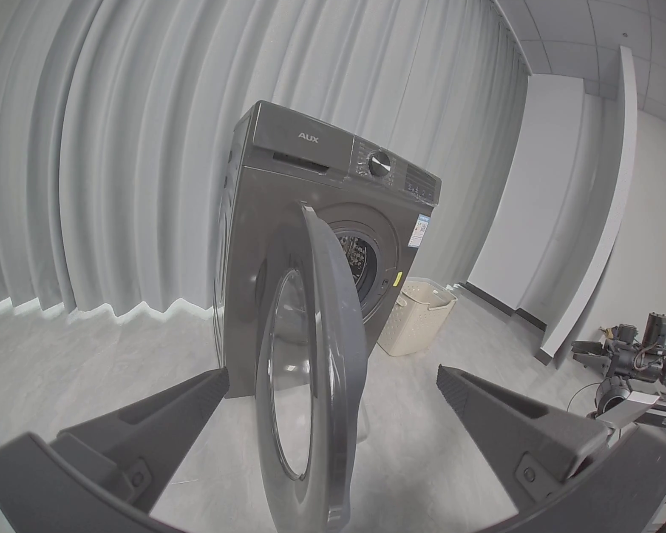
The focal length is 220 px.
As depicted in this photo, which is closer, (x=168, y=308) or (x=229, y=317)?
(x=229, y=317)

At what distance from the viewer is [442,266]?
80.28 inches

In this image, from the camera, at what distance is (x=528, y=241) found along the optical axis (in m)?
1.925

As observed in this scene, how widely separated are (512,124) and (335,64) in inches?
88.81

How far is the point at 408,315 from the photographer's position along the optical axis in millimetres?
978

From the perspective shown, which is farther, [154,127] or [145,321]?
[145,321]

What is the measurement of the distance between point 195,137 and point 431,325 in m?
1.359

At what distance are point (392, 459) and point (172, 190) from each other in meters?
1.242

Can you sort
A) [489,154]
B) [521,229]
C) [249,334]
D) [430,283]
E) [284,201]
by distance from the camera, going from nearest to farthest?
[284,201], [249,334], [430,283], [489,154], [521,229]

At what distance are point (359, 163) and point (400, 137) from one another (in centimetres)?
90.1

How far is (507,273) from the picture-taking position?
213.8 centimetres

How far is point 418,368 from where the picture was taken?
1048mm

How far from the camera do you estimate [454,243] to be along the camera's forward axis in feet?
6.443

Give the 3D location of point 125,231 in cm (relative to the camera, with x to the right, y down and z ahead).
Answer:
(-81.5, -13.3, 65.1)

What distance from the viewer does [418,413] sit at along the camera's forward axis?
0.777 m

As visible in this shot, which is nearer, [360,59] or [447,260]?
[360,59]

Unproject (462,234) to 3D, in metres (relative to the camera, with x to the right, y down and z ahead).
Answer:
(1.266, -0.305, 1.968)

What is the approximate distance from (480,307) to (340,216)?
7.530ft

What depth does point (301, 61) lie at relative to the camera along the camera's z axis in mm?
679

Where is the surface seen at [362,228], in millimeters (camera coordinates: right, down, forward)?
(78, -99, 573)

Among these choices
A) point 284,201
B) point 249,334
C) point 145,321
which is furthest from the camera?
point 145,321

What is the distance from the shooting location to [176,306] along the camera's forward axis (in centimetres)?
91.2

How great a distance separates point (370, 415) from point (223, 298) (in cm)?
67.9
